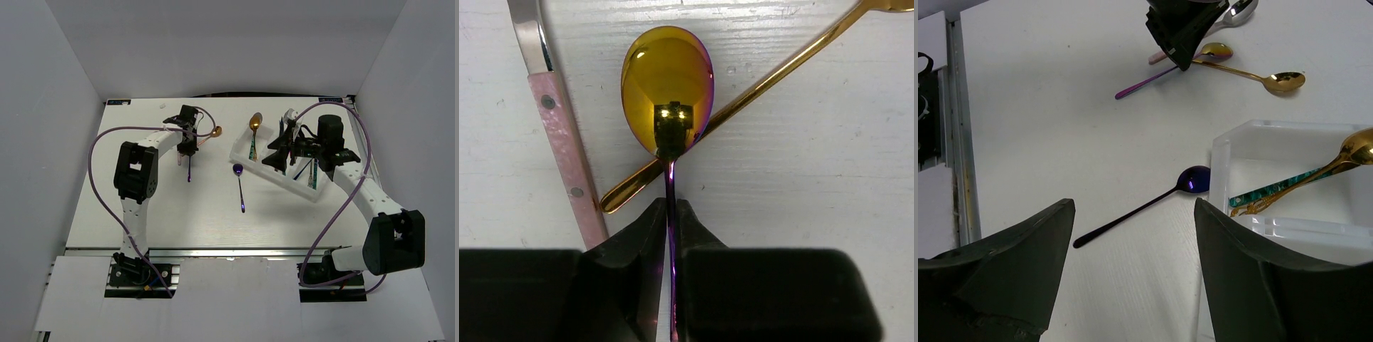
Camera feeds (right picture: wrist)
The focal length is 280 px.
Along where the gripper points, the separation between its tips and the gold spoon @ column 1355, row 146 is 12.2cm.
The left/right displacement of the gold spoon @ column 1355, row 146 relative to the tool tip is 22.2cm right.
